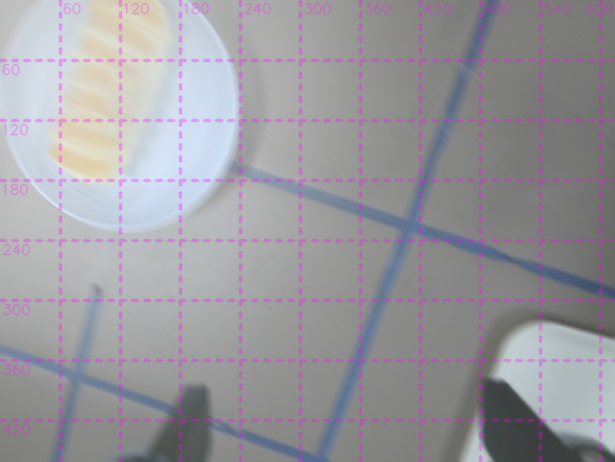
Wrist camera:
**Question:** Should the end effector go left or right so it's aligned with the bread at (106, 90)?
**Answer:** Left.

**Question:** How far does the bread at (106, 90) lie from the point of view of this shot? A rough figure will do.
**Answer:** Approx. 33 centimetres.

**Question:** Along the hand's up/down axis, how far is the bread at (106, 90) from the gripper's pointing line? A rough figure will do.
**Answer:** 14 centimetres up.

